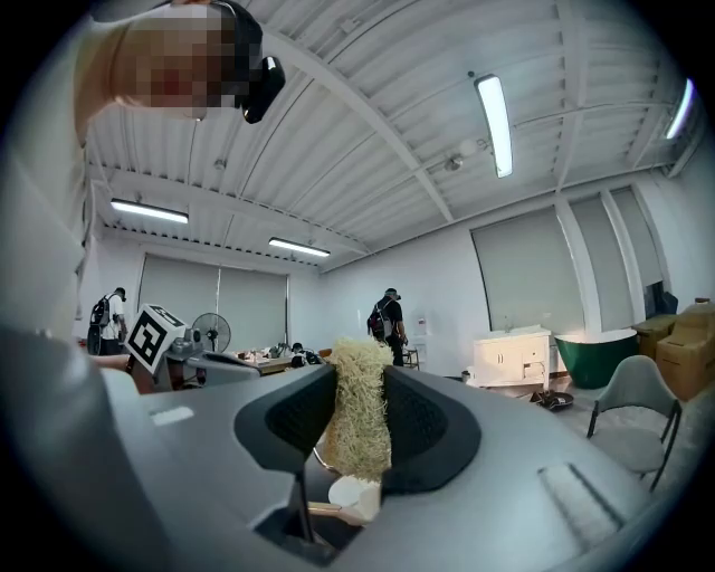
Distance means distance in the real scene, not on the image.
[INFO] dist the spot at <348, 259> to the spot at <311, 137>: 10 feet
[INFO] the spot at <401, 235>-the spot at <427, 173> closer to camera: The spot at <427, 173>
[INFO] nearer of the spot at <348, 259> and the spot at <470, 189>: The spot at <470, 189>
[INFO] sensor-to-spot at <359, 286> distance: 13 feet
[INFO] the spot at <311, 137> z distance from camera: 4 feet
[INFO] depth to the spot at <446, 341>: 9 feet
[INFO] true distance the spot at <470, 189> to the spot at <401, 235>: 5 feet
